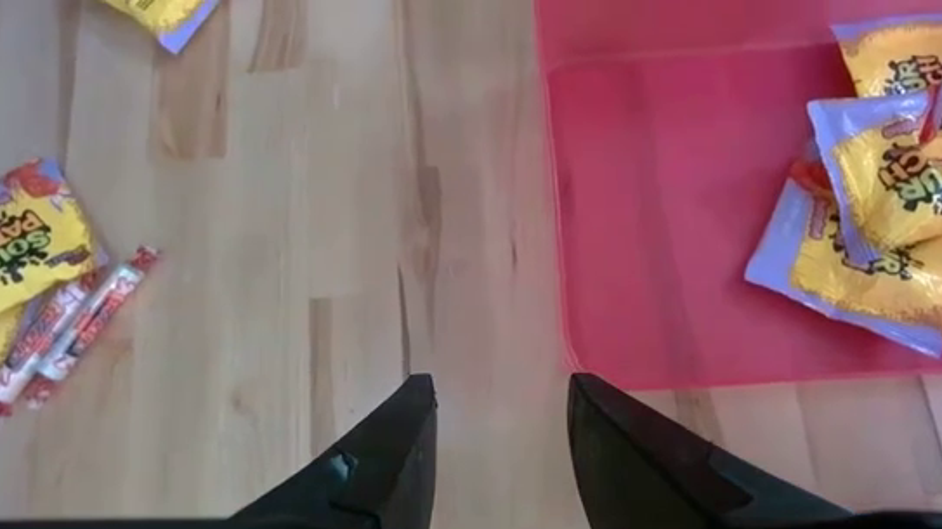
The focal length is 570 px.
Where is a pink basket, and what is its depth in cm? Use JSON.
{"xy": [682, 78], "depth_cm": 28.7}
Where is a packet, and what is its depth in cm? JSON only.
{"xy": [909, 200], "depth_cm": 23.1}
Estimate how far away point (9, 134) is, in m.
0.300
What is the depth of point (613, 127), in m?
0.283
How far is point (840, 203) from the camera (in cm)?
24.4
